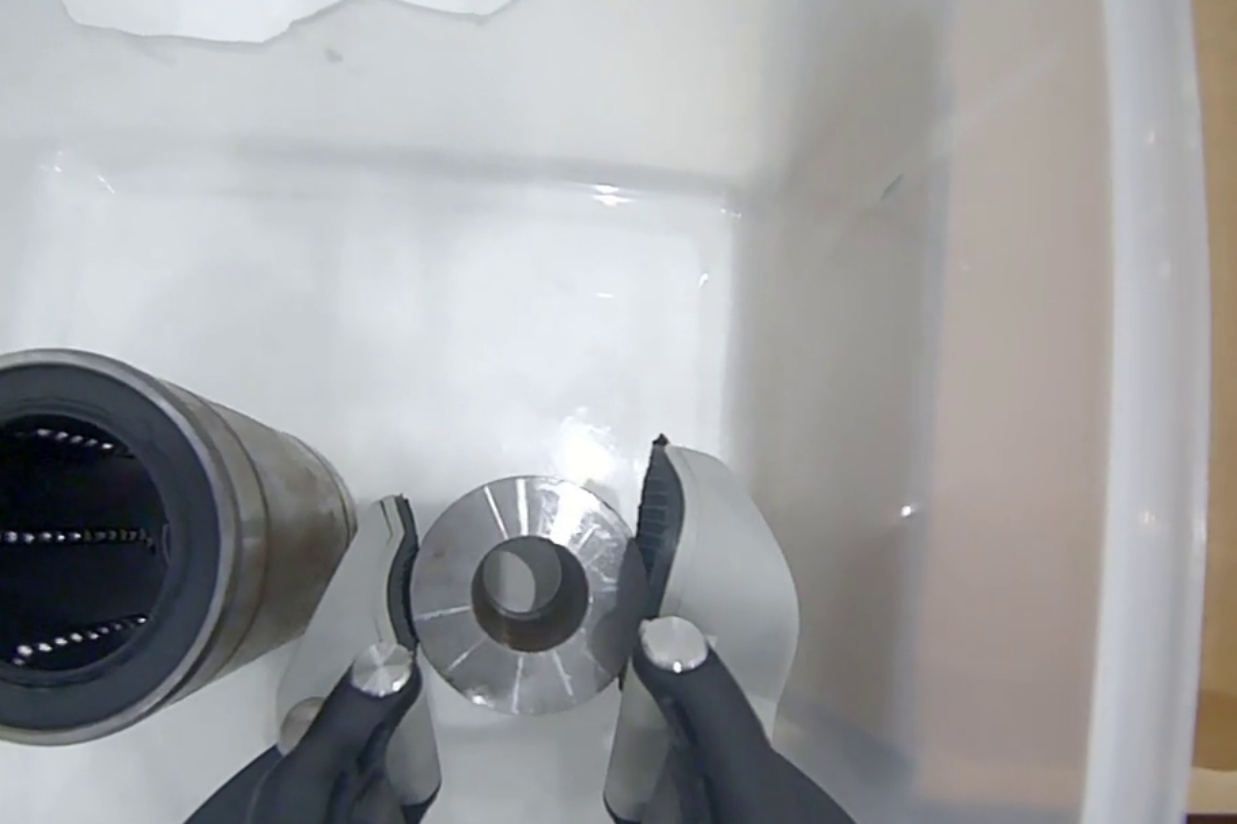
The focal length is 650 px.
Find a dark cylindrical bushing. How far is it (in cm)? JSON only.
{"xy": [76, 543], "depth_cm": 11.5}
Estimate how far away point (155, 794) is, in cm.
14.9
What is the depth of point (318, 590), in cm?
12.4
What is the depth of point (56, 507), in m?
0.108
